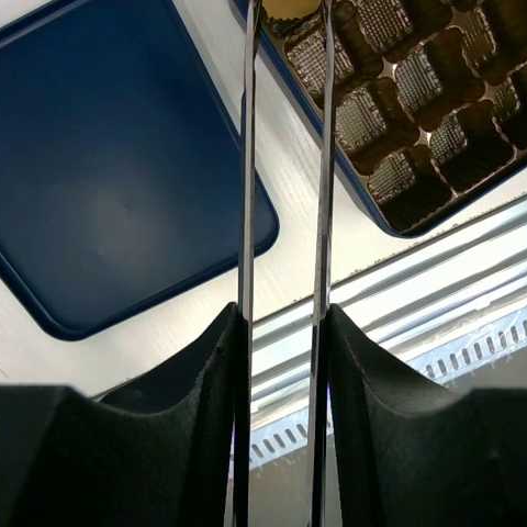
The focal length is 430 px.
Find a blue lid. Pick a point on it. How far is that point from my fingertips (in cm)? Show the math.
Where the fingertips would meet: pixel (282, 318), depth ≈ 14.9 cm
Blue lid: pixel (89, 153), depth ≈ 27.3 cm
Ahead = object depth - fingertip depth = 27.3 - 14.9 = 12.4 cm
Right of the fingertips ≈ -12.6 cm
Down from the fingertips ≈ -9.0 cm
Total distance = √(ahead² + right² + down²) = √(12.4² + (-12.6)² + (-9.0)²) = 19.8 cm
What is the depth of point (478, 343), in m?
0.363
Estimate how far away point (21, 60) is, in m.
0.249
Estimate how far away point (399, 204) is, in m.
0.286
